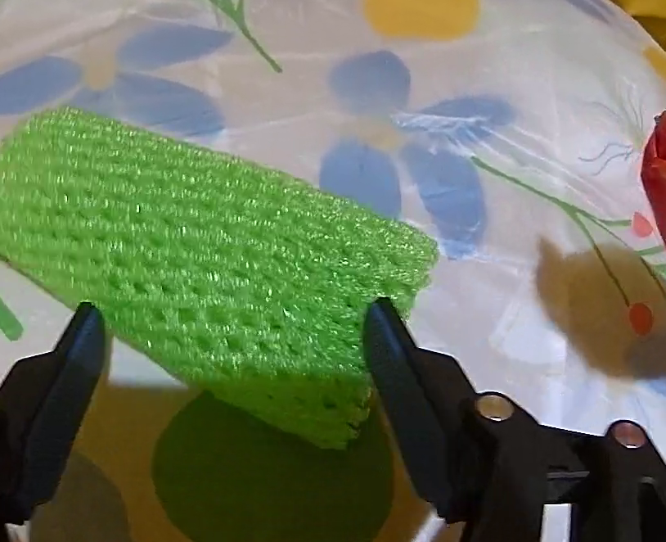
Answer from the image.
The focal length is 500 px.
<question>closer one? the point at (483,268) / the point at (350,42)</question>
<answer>the point at (483,268)</answer>
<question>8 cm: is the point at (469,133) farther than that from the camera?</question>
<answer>yes</answer>
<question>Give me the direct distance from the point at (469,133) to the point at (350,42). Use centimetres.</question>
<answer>6.9 cm</answer>
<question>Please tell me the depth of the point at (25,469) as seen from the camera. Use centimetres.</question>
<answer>6.3 cm</answer>
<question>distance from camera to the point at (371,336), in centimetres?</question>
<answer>11.4 cm</answer>
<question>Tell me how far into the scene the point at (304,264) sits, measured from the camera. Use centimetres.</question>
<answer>12.8 cm</answer>
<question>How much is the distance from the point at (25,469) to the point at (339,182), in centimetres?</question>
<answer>13.0 cm</answer>
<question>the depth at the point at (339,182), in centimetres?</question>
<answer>16.6 cm</answer>
